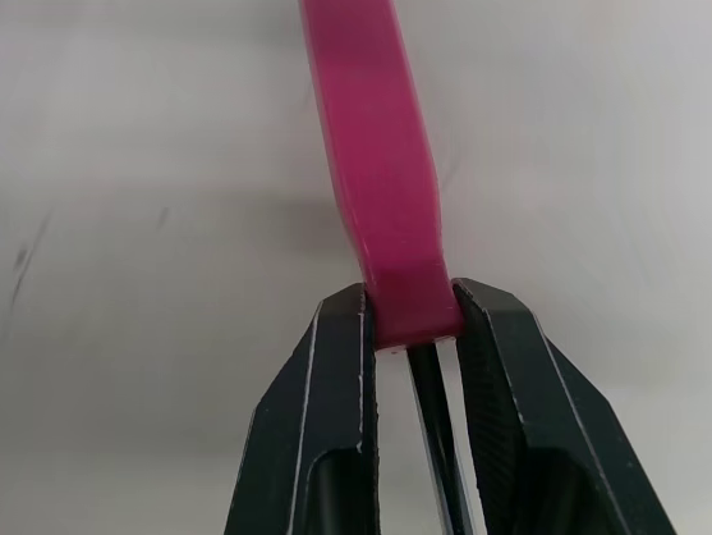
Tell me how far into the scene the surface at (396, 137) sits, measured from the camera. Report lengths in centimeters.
9.6 centimeters.
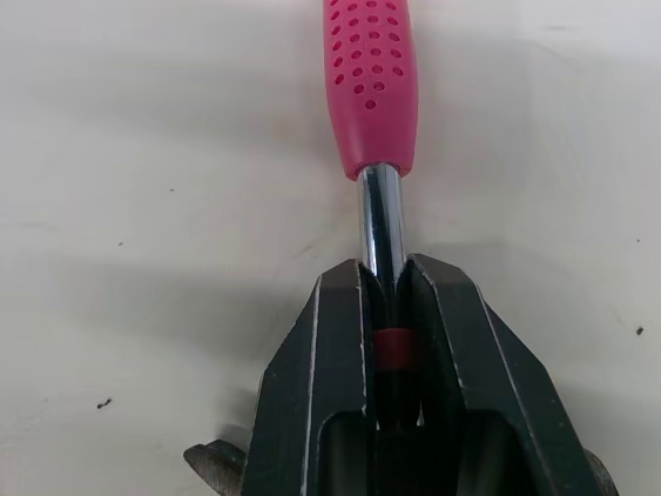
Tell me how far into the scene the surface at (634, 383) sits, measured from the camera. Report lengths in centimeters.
9.3 centimeters.
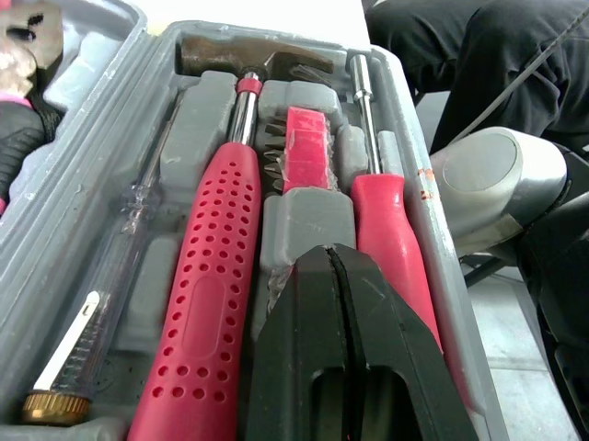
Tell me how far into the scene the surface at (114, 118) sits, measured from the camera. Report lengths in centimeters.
12.4 centimeters.
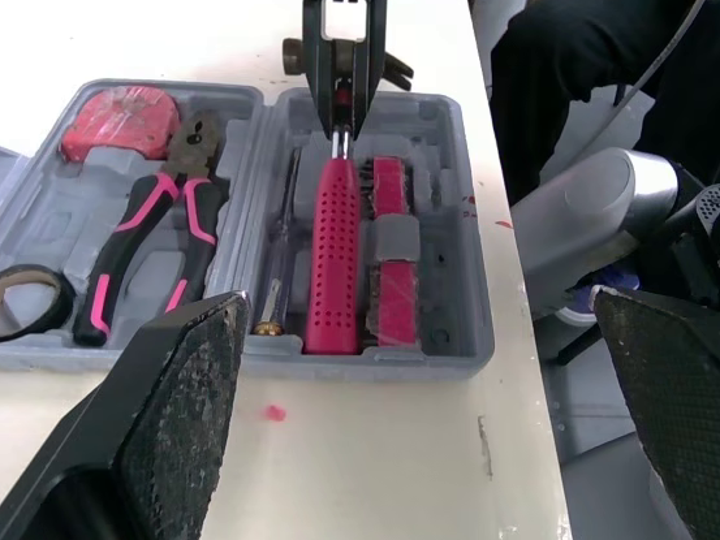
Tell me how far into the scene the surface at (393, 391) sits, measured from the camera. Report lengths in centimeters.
22.9 centimeters.
